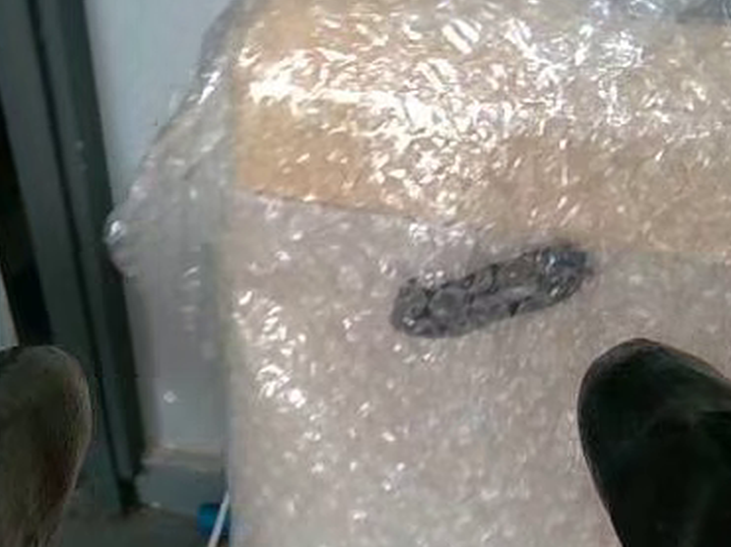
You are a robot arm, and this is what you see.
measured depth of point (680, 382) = 8.8 centimetres
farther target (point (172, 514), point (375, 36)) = Point (172, 514)
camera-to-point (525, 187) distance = 21.0 centimetres
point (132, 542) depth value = 100.6 centimetres
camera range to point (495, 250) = 21.6 centimetres
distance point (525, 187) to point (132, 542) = 94.6 centimetres
